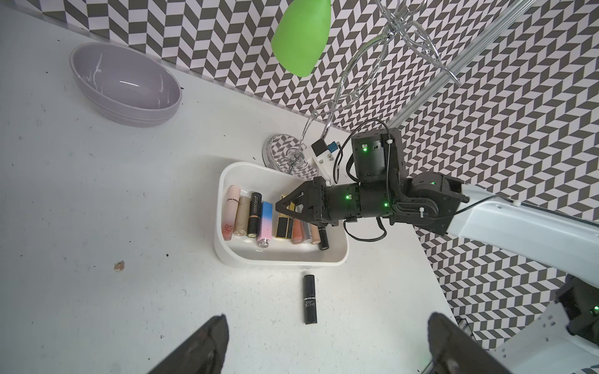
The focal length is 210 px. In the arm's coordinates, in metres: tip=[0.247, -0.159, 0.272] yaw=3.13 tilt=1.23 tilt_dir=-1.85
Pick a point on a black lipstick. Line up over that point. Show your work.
Black lipstick: pixel (309, 299)
Where the gripper would land: (192, 358)
Offset right in the picture ~ 0.162 m
Offset up in the picture ~ 0.087 m
Picture right, in the arm's axes = (cos(yaw), sin(yaw)) = (cos(3.13), sin(3.13)) = (-1.000, 0.012)
Picture up, in the arm's axes = (-sin(yaw), cos(yaw)) = (-0.012, -1.000)
Move = offset right * picture right + offset up * picture up = 0.162 * (-1.000, 0.012) + 0.087 * (-0.012, -1.000) = (-0.163, -0.085) m
Goal = tip + move = (0.247, -0.159) + (-0.163, -0.085) = (0.084, -0.244) m
Length of the move = sqrt((-0.163)**2 + (-0.085)**2) = 0.184 m
Lined up to begin with (within 0.02 m)? 0.184 >= 0.02, so no
